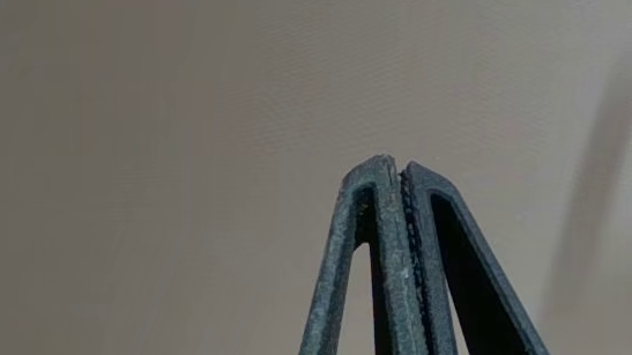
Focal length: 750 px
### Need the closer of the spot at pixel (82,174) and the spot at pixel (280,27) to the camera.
The spot at pixel (280,27)

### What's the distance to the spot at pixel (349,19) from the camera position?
46.9 cm

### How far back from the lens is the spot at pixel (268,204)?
56.1 cm

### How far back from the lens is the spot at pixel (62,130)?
52.2 cm

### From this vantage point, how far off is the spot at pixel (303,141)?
52.7 cm

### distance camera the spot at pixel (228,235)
58.2 cm

